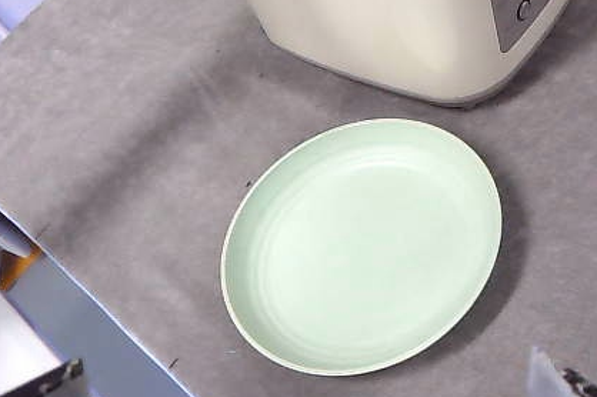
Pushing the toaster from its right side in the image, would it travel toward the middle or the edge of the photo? the middle
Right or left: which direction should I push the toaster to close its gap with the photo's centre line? left
